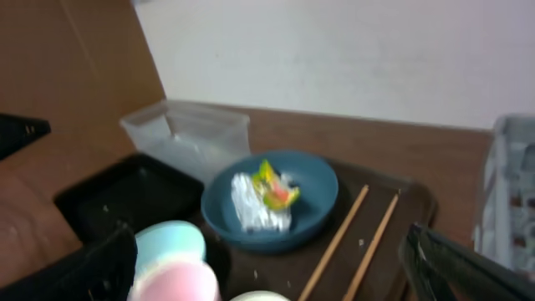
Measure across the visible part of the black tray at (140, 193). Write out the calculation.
Physical size: about 25.1 cm
Opposite edges: (63, 215), (189, 176)
Size in the image = sqrt((189 - 63)^2 + (215 - 176)^2) = 132 px
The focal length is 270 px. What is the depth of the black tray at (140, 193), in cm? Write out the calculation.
Distance = focal length * physical size / size in the image = 270 * 25.1 / 132 = 51.3 cm
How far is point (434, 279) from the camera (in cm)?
8.1
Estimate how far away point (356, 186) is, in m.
0.439
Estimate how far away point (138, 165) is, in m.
0.610
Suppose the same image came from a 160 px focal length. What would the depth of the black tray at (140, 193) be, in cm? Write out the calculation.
Distance = focal length * physical size / size in the image = 160 * 25.1 / 132 = 30.4 cm
